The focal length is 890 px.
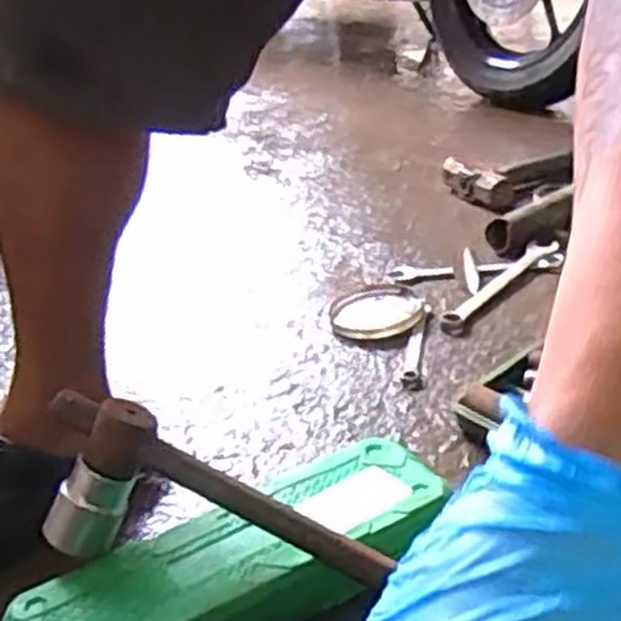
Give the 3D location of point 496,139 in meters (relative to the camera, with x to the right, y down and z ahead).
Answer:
(0.343, -0.315, 1.651)

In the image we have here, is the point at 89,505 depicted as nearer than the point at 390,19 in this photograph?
Yes

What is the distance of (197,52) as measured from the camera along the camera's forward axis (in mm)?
503

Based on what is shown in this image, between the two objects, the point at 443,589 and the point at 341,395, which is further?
the point at 341,395

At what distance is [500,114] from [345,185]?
453mm

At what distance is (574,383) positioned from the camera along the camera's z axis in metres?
0.205

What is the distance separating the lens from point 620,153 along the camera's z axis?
218mm

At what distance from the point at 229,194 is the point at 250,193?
0.038 meters

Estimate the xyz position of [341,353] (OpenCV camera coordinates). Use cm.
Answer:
(3.3, 4.5, 93.5)

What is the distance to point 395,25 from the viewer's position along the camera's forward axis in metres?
2.346

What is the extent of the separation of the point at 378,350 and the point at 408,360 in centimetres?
4.1

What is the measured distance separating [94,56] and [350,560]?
0.329 m

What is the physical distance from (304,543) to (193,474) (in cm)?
8.1

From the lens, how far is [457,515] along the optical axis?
21.6 centimetres

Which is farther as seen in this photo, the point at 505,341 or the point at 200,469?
the point at 505,341

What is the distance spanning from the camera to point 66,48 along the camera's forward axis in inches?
18.54

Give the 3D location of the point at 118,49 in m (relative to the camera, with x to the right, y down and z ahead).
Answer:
(-0.104, -0.141, 0.485)

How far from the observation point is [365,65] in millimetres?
2225

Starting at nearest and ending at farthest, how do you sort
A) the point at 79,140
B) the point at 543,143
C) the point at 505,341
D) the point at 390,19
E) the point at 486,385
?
the point at 79,140
the point at 486,385
the point at 505,341
the point at 543,143
the point at 390,19

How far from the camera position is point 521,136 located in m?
1.636

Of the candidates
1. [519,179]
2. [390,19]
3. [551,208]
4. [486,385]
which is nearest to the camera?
[486,385]

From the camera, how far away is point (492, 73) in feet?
5.310

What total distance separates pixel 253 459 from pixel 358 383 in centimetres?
14.5
